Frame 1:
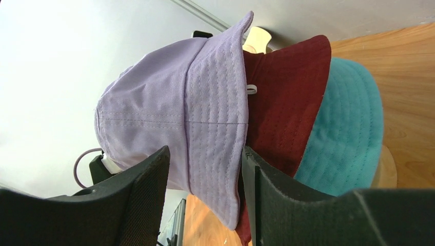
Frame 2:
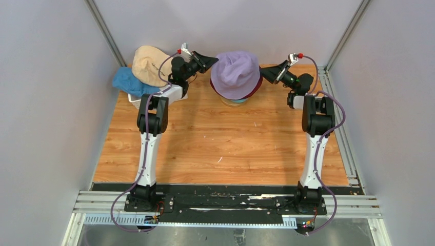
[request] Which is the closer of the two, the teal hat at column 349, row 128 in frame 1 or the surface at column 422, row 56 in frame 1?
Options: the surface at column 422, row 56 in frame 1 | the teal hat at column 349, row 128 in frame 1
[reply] the teal hat at column 349, row 128 in frame 1
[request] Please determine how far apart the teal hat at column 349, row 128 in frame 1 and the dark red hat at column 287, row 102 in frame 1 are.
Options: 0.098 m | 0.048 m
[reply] 0.048 m
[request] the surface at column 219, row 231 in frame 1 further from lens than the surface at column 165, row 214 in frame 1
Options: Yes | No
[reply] No
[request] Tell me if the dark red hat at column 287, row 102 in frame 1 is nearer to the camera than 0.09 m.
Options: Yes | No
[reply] No
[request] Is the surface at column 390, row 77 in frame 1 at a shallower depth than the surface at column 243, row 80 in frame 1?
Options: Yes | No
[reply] No
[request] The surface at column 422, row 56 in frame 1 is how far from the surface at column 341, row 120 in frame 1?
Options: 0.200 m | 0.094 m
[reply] 0.200 m
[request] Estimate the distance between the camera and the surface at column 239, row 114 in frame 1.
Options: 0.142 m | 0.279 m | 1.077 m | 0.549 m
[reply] 0.142 m
